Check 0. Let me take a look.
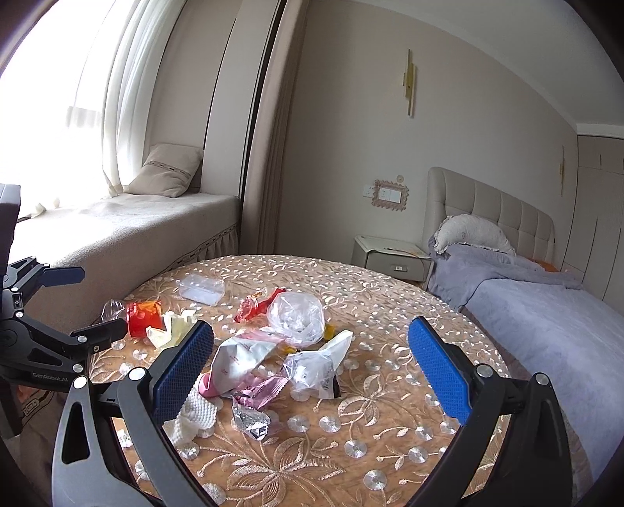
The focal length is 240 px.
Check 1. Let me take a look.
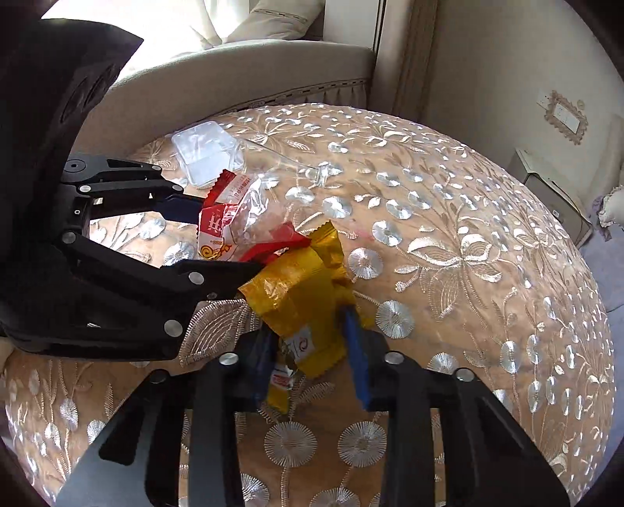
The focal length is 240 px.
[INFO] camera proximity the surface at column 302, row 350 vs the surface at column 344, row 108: the surface at column 302, row 350
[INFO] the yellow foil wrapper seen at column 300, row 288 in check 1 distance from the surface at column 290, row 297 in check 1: 0.2 in
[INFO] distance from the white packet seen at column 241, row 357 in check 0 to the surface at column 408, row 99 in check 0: 75.3 in
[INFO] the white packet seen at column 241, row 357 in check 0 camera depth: 9.8 in
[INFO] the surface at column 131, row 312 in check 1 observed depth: 2.6 in
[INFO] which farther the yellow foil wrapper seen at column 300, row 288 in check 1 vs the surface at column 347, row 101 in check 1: the surface at column 347, row 101 in check 1
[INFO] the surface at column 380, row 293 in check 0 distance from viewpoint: 22.8 in
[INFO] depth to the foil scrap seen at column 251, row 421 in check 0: 7.2 in
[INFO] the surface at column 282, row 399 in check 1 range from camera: 3.8 in
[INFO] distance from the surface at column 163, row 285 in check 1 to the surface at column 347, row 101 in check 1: 32.3 in
